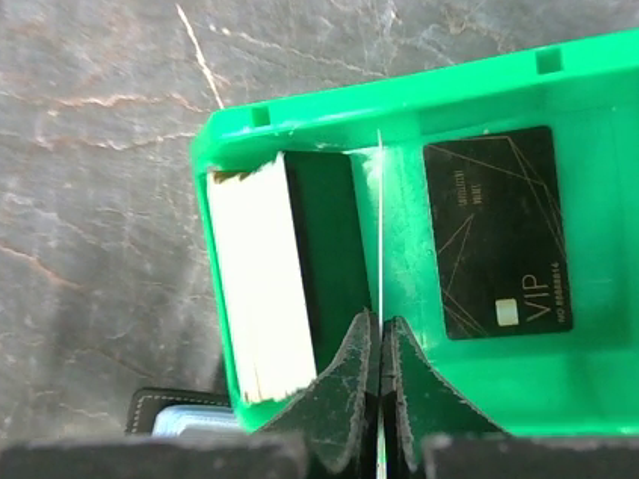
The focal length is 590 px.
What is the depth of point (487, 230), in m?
0.24
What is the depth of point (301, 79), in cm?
26.5
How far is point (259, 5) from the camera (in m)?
0.27
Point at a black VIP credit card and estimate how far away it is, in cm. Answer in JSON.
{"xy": [493, 188], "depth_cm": 24.1}
